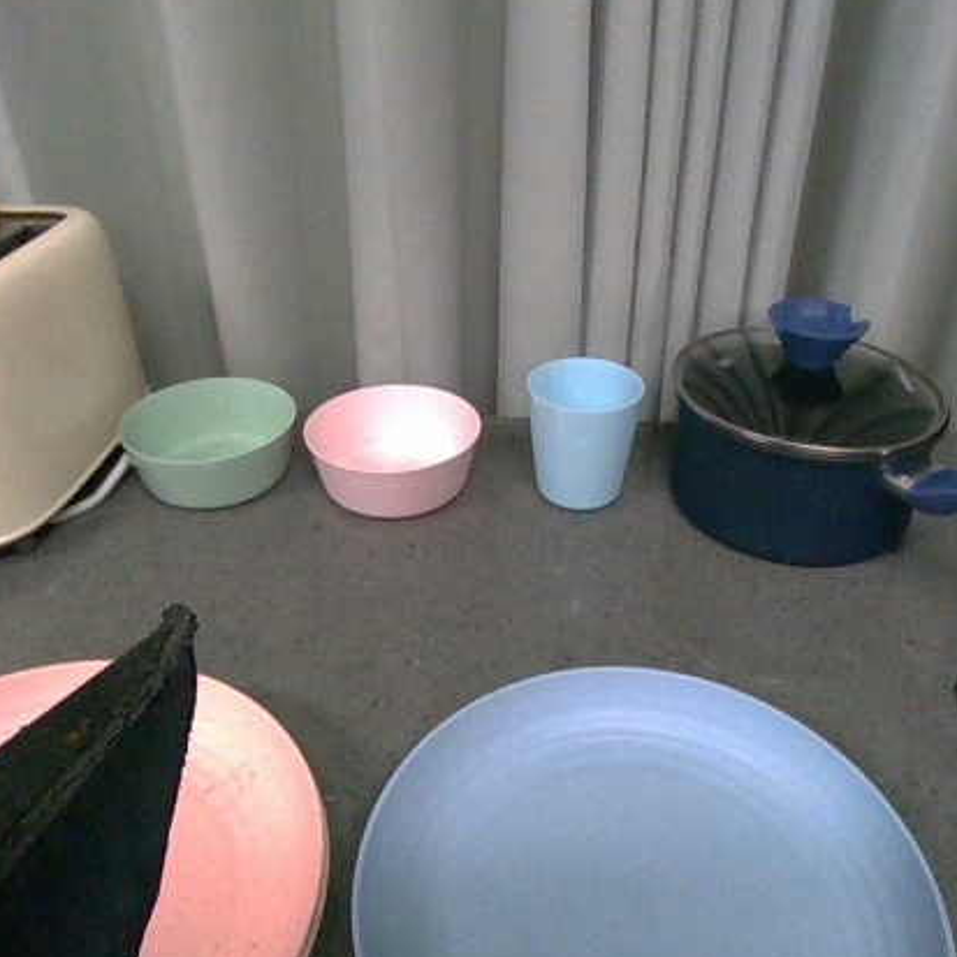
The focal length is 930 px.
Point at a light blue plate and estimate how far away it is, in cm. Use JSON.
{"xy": [603, 828], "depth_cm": 40.1}
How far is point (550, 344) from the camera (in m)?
0.701
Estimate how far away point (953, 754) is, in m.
0.445
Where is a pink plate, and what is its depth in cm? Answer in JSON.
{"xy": [239, 907], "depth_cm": 36.1}
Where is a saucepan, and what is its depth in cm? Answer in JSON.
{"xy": [809, 427], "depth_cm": 54.1}
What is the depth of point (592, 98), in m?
0.610
